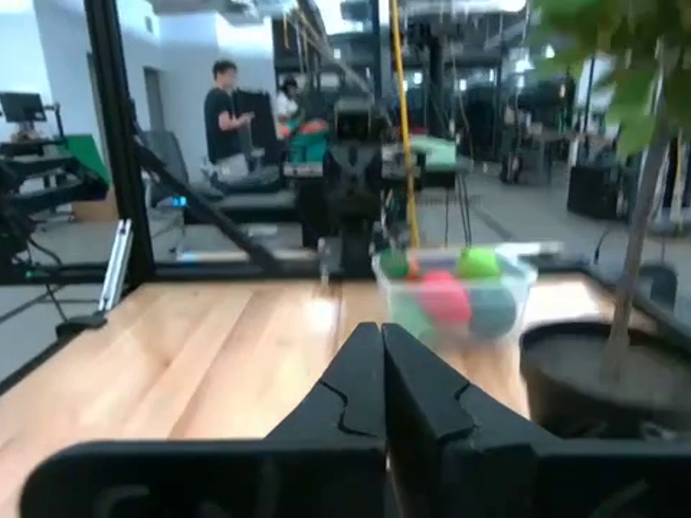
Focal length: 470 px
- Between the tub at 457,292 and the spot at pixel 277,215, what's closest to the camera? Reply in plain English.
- The tub at 457,292 and the spot at pixel 277,215 differ in depth, and the closer of them is the tub at 457,292.
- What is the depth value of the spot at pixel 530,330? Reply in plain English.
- In this image, the depth of the spot at pixel 530,330 is roughly 0.353 m.
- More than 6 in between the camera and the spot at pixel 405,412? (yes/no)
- no
